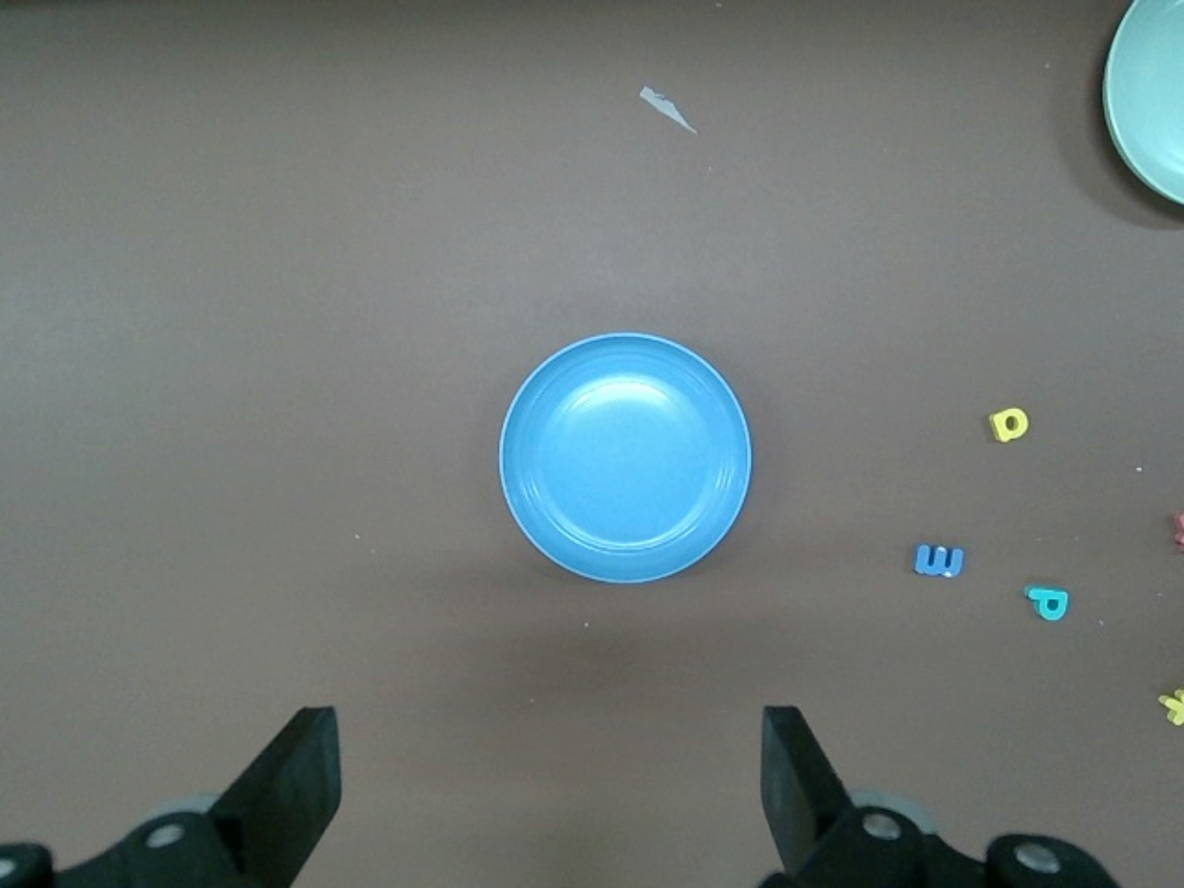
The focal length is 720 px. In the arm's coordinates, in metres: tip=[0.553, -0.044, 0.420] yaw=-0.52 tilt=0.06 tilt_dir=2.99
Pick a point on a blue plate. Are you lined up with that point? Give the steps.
Blue plate: at (626, 452)
Going straight down, the gripper lands at: (613, 472)
Gap right in the image ≈ 0.010 m
Gap up in the image ≈ 0.016 m
Image right, in the arm's axes = (cos(yaw), sin(yaw)) = (cos(-0.52), sin(-0.52)) = (0.868, -0.497)
Image up, in the arm's axes = (-sin(yaw), cos(yaw)) = (0.497, 0.868)
Move = gap right × image right + gap up × image up = 0.010 × (0.868, -0.497) + 0.016 × (0.497, 0.868) = (0.017, 0.009) m
Target = tip + move = (0.553, -0.044) + (0.017, 0.009) = (0.570, -0.035) m
Length of the move = √(0.017² + 0.009²) = 0.019 m
Lined up (within 0.02 m)? 0.019 < 0.02, so yes
